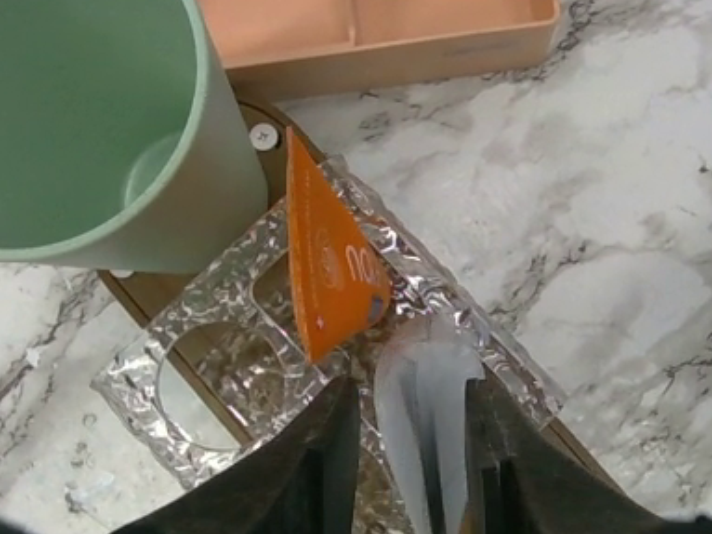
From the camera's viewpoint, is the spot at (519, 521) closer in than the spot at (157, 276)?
yes
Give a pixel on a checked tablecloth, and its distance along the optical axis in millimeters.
checked tablecloth not visible
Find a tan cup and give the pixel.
no tan cup in this image
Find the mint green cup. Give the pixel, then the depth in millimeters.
(15, 77), 230 millimeters
